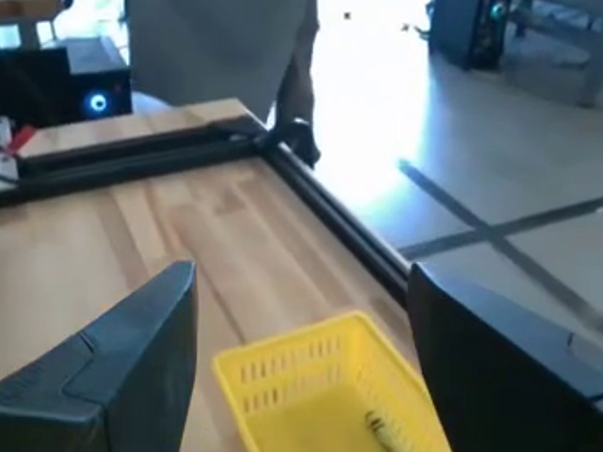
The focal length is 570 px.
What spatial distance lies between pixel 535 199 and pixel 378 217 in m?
0.635

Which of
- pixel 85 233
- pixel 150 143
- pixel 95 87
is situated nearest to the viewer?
pixel 85 233

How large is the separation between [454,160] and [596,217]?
590 millimetres

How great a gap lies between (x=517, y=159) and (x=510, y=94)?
0.787 meters

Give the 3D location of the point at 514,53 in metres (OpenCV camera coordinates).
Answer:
(1.337, -1.092, 3.656)

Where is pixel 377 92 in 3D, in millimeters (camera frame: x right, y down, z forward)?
(402, -723, 3093)

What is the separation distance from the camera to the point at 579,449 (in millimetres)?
65

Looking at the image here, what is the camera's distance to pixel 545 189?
2.312m

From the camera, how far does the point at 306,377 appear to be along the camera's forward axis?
0.396 metres

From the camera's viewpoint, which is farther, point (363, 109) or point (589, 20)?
point (589, 20)

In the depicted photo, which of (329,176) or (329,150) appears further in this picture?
(329,150)

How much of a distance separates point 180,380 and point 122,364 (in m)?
0.025

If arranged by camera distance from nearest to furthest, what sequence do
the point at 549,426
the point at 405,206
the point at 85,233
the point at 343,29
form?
the point at 549,426 < the point at 85,233 < the point at 405,206 < the point at 343,29

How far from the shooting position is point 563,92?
317.1 centimetres

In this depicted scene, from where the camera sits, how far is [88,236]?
558 mm

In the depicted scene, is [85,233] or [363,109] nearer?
[85,233]

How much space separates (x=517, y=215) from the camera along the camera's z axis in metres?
2.144

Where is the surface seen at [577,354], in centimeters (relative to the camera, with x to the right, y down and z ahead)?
(3.4, 1.6, 7.3)

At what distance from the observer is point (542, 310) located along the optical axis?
1.723 m

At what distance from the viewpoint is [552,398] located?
0.225 ft

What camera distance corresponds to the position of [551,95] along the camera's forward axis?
10.300 feet

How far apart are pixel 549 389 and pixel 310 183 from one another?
569mm

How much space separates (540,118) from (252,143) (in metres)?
2.551
